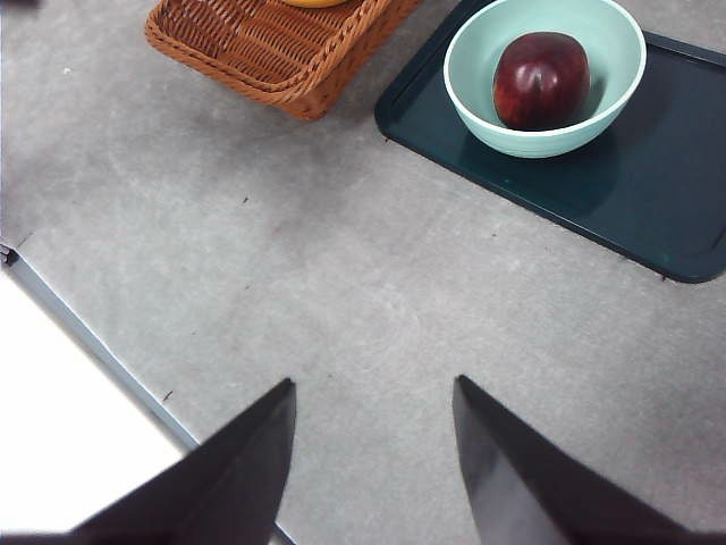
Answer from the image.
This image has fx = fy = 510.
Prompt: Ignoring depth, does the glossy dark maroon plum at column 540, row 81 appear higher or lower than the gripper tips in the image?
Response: higher

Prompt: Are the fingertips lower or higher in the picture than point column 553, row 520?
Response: higher

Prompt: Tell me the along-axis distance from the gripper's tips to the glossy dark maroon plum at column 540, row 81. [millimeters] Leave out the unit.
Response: 236

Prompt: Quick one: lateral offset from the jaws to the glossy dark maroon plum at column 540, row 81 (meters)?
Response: right by 0.104

